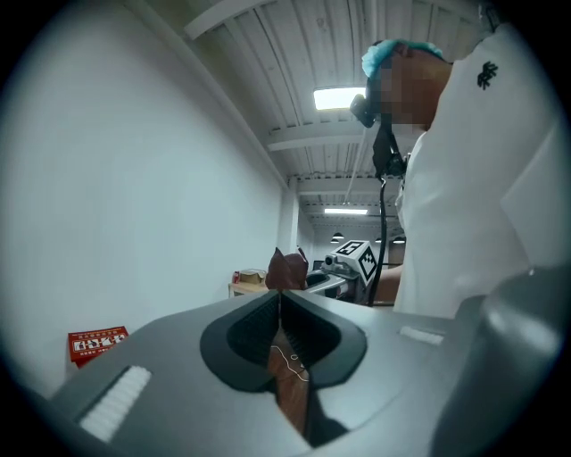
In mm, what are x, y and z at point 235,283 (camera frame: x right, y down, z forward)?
(-491, 547, 1224)

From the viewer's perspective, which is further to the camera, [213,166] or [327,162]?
[327,162]

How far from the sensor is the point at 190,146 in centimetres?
73.1

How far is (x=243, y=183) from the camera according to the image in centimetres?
133.0

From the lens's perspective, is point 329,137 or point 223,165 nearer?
point 223,165

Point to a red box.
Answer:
(96, 343)

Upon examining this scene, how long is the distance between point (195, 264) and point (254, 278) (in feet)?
2.129

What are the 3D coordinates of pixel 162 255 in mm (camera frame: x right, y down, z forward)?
(-722, 164, 620)

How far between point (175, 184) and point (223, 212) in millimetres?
465

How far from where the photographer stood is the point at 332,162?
2234mm

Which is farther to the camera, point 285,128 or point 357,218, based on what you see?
point 357,218

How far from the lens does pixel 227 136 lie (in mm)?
1030

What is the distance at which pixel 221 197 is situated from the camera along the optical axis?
3.489ft

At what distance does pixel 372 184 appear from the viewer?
7.955 feet

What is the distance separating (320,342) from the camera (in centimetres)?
6.2

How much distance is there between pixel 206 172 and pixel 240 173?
1.397 feet

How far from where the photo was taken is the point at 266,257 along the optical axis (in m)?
1.868

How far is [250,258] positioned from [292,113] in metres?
1.826
